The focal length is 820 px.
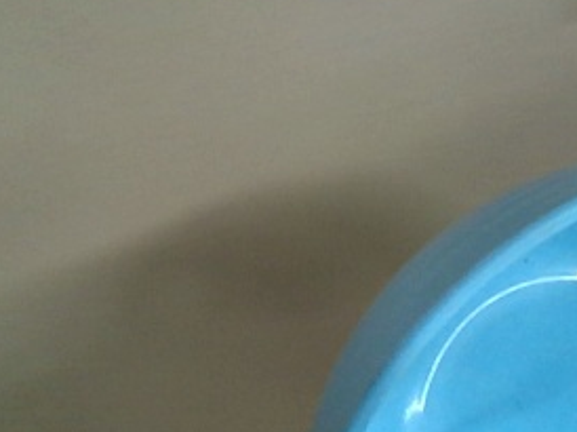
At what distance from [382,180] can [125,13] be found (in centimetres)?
9.4

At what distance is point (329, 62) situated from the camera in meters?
0.251

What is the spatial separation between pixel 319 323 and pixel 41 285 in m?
0.086

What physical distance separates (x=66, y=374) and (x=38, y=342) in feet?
0.043

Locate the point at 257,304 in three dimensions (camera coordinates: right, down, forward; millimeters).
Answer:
(-9, 28, 264)

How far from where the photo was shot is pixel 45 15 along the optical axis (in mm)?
235

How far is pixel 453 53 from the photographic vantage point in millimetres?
257

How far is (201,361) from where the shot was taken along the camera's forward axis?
264 millimetres

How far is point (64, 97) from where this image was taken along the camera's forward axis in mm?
240

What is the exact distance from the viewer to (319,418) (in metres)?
0.137

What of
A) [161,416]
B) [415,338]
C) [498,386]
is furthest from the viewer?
[161,416]

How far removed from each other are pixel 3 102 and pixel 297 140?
86mm

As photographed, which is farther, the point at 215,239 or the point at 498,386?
the point at 215,239

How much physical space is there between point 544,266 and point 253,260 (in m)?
0.113

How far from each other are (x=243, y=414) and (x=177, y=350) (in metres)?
0.031

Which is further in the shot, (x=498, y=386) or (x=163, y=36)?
(x=163, y=36)

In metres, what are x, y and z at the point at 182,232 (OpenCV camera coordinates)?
(-0.032, 0.005, 0.255)

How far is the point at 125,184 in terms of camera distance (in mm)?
248

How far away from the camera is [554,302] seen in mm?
170

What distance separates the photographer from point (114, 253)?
252 millimetres

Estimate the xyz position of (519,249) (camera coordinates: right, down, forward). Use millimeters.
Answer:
(32, 5, 111)

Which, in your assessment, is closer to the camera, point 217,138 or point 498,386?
point 498,386

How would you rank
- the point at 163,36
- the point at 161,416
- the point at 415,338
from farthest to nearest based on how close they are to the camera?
the point at 161,416 → the point at 163,36 → the point at 415,338
